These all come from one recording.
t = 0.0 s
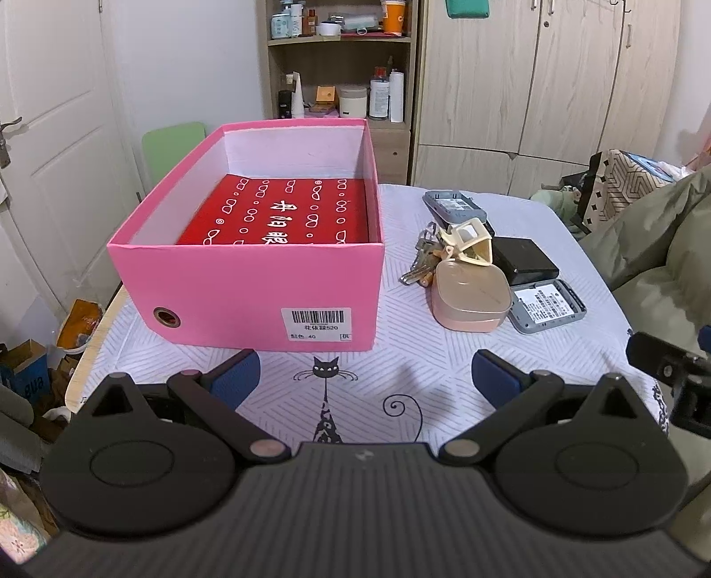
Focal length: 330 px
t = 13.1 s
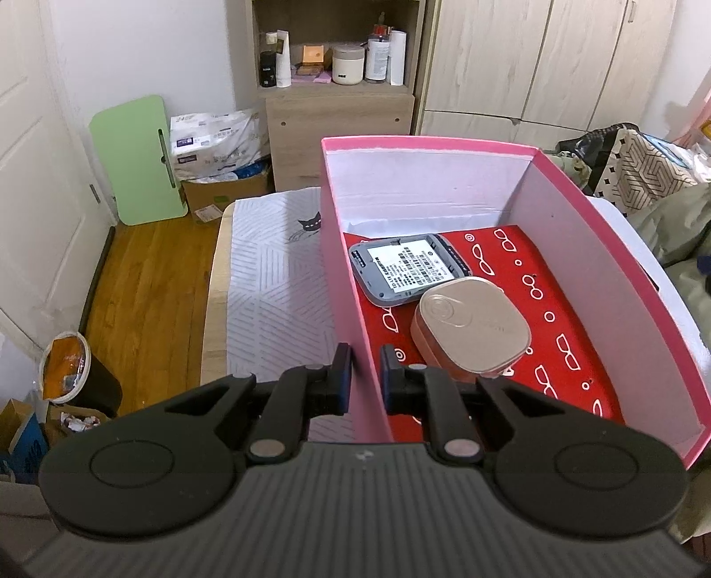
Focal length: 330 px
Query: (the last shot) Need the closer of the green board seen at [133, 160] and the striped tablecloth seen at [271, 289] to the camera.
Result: striped tablecloth
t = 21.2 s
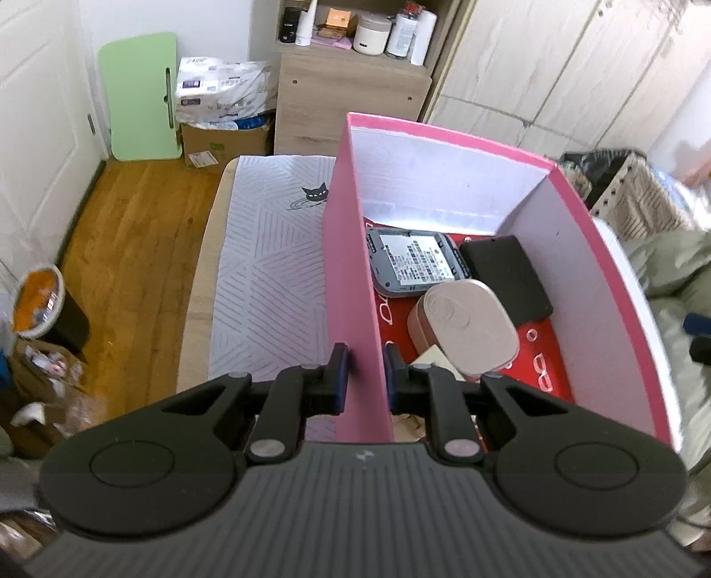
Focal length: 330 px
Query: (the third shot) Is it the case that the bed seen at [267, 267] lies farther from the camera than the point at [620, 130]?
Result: No
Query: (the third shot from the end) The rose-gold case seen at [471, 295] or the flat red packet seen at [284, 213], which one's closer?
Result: rose-gold case
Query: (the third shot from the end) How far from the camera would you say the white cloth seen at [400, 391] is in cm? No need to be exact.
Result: 25
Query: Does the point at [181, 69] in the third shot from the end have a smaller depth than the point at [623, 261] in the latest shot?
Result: No
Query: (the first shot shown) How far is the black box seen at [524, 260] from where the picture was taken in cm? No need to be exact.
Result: 34
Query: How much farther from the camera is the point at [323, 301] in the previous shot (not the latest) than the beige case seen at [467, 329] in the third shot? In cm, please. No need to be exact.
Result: 5
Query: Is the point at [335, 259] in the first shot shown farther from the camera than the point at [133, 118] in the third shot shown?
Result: No
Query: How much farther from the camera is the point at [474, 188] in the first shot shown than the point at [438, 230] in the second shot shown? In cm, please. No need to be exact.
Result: 92
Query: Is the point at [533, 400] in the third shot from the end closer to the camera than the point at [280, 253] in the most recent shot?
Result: Yes
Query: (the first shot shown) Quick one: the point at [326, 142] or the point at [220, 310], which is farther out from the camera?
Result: point at [326, 142]
